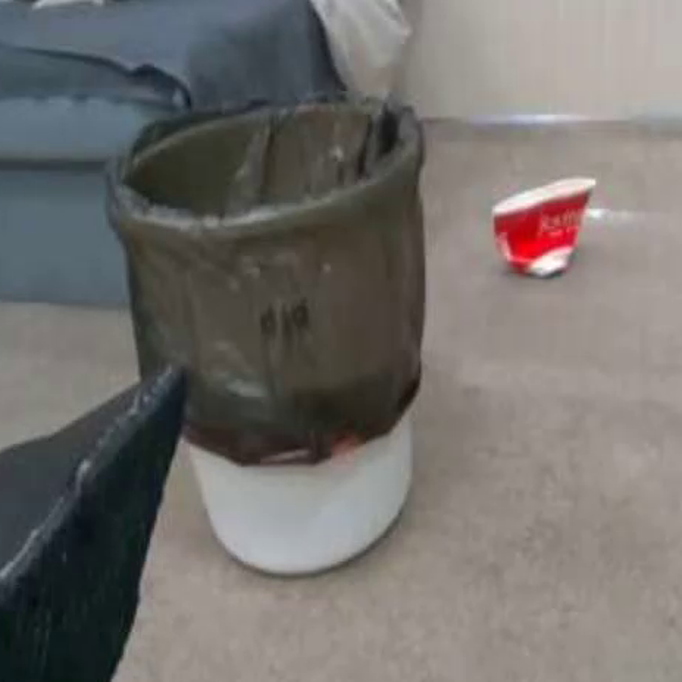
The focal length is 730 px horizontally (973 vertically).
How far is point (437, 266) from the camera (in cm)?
102.6
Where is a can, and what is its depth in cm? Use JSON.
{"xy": [285, 343], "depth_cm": 50.3}
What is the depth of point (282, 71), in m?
1.028
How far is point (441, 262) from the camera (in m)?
1.042
